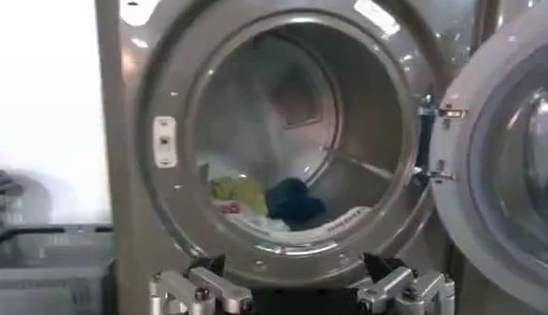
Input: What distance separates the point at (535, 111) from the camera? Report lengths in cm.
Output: 9.2 cm.
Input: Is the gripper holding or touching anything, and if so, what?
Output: The gripper does not appear to be holding or touching anything.
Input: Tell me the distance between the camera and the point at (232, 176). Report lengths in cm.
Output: 19.3 cm.
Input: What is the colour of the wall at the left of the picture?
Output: The wall is white.
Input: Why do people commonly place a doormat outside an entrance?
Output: People place a doormat there so that dirt and moisture can be wiped from shoes before entering.
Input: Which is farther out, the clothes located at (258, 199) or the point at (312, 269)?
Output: The clothes located at (258, 199).
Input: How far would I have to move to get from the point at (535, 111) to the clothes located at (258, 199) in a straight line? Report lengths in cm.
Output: 13.0 cm.
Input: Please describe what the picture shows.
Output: The picture shows an open front-loading laundry machine with a few fabric items inside its drum, a basket to the left, and robotic gripper parts along the bottom edge.
